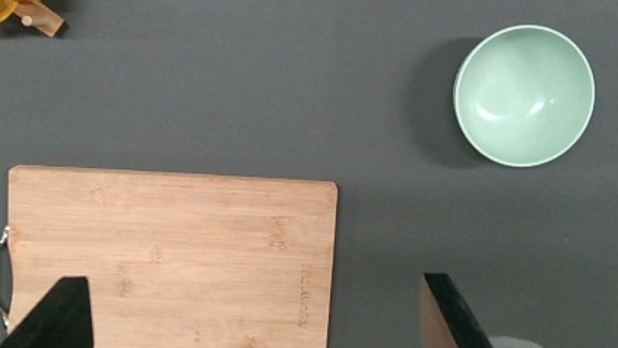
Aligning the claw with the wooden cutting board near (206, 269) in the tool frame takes 80 mm to the left and 152 mm down.
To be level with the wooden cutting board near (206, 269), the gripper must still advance 406 mm.
